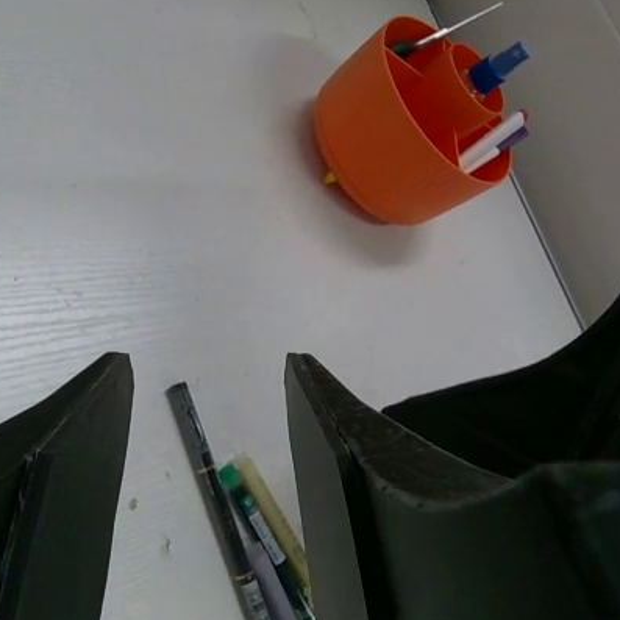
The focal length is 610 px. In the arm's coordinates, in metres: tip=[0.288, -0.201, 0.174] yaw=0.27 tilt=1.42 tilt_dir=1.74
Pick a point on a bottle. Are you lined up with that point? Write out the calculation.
Bottle: at (500, 66)
Spot straight below the gripper: (10, 486)
Gap right in the image ≈ 0.250 m
Gap up in the image ≈ 0.287 m
Image right, in the arm's axes = (cos(yaw), sin(yaw)) = (cos(0.27), sin(0.27)) = (0.964, 0.267)
Image up, in the arm's axes = (-sin(yaw), cos(yaw)) = (-0.267, 0.964)
Move = gap right × image right + gap up × image up = 0.250 × (0.964, 0.267) + 0.287 × (-0.267, 0.964) = (0.164, 0.343) m
Goal = tip + move = (0.288, -0.201) + (0.164, 0.343) = (0.452, 0.142) m
Length of the move = √(0.164² + 0.343²) = 0.380 m
Lined up (within 0.02 m)? 0.380 ≥ 0.02, so no
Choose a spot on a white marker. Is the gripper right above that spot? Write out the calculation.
White marker: at (492, 142)
Spot straight below the gripper: (10, 486)
Gap right in the image ≈ 0.297 m
Gap up in the image ≈ 0.274 m
Image right, in the arm's axes = (cos(yaw), sin(yaw)) = (cos(0.27), sin(0.27)) = (0.964, 0.267)
Image up, in the arm's axes = (-sin(yaw), cos(yaw)) = (-0.267, 0.964)
Move = gap right × image right + gap up × image up = 0.297 × (0.964, 0.267) + 0.274 × (-0.267, 0.964) = (0.213, 0.343) m
Goal = tip + move = (0.288, -0.201) + (0.213, 0.343) = (0.501, 0.142) m
Length of the move = √(0.213² + 0.343²) = 0.404 m
Lined up (within 0.02 m)? 0.404 ≥ 0.02, so no
